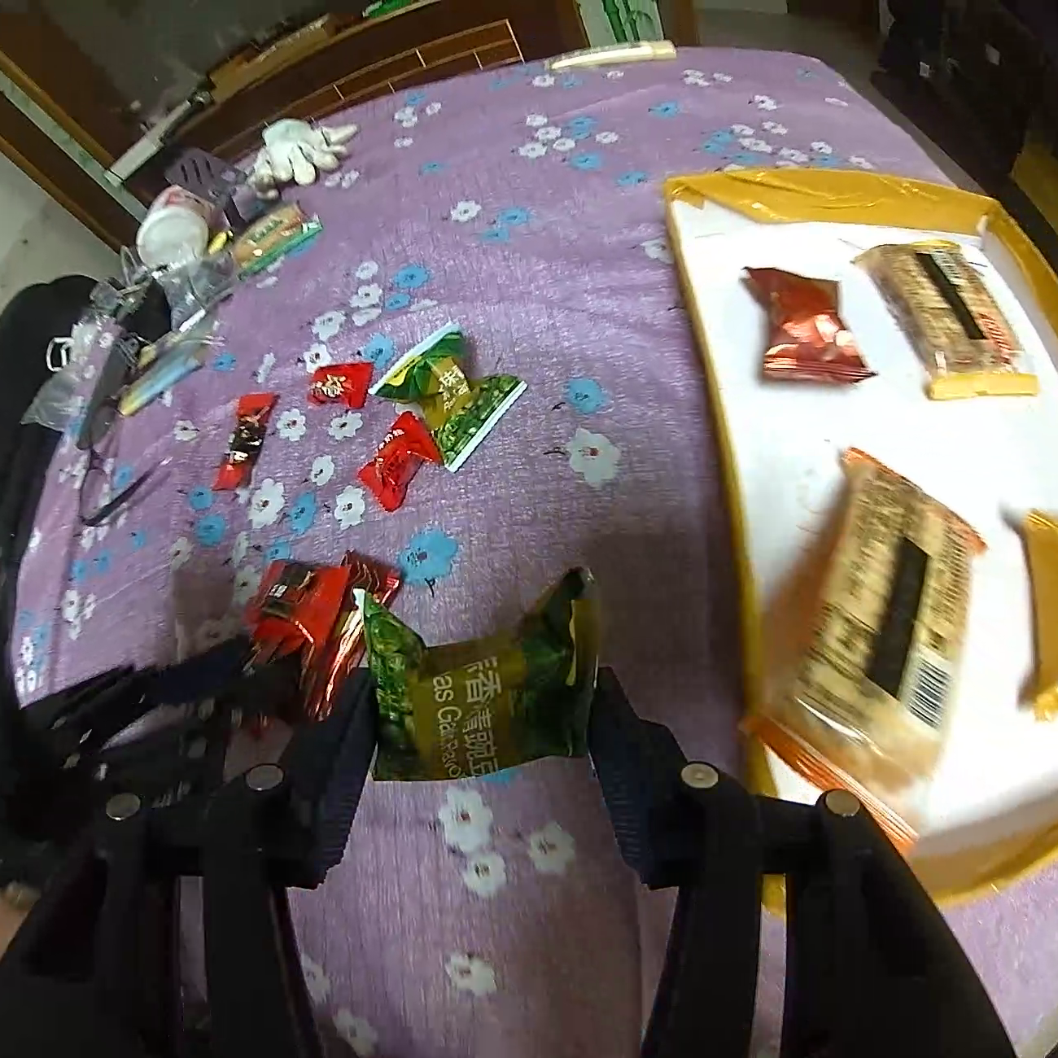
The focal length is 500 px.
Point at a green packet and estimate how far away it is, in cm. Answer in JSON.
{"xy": [476, 706], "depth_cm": 9.7}
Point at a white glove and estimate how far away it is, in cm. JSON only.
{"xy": [295, 148], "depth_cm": 38.2}
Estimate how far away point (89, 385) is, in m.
0.42
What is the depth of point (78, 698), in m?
0.17
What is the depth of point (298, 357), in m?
0.28
